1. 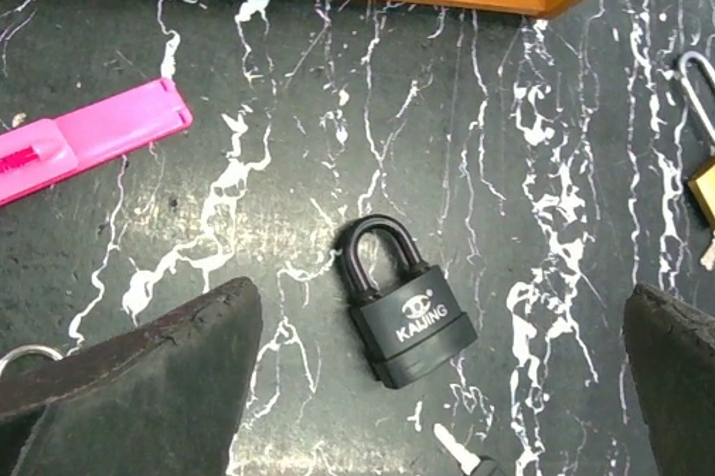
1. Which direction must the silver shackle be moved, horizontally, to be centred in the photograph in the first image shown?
left
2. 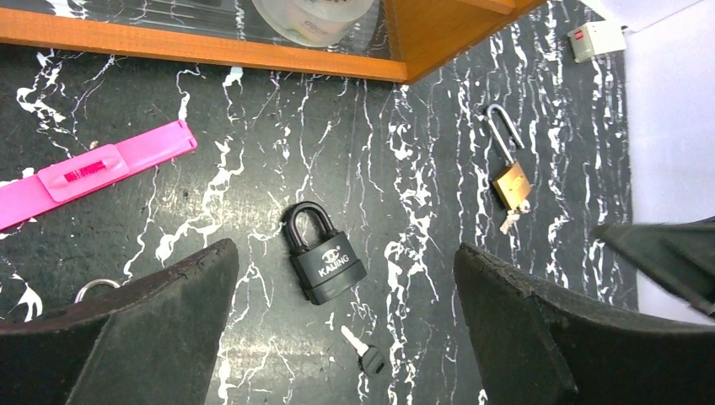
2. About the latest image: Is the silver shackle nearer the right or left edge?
right
